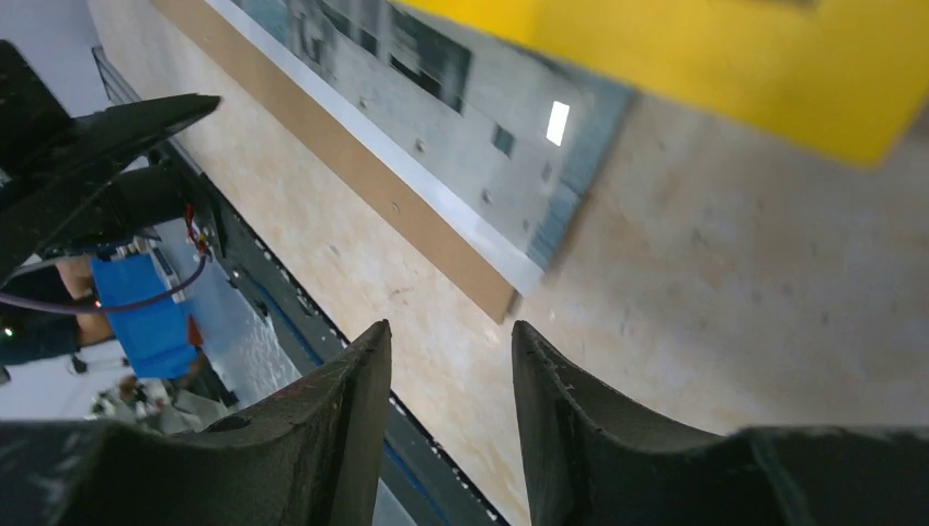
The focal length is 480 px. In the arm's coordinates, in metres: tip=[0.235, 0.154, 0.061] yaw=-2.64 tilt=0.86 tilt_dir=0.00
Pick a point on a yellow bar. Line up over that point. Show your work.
Yellow bar: pixel (811, 68)
Spot straight below the gripper: (536, 283)
Gap right in the image ≈ 0.068 m
Gap up in the image ≈ 0.081 m
Image right, in the arm's axes = (cos(yaw), sin(yaw)) = (cos(-2.64), sin(-2.64)) = (-0.877, -0.481)
Image up, in the arm's axes = (-sin(yaw), cos(yaw)) = (0.481, -0.877)
Move = gap right × image right + gap up × image up = 0.068 × (-0.877, -0.481) + 0.081 × (0.481, -0.877) = (-0.021, -0.104) m
Goal = tip + move = (0.235, 0.154) + (-0.021, -0.104) = (0.214, 0.050) m
Length of the move = √((-0.021)² + (-0.104)²) = 0.106 m
Lined up before moving (within 0.02 m)? 0.106 ≥ 0.02, so no
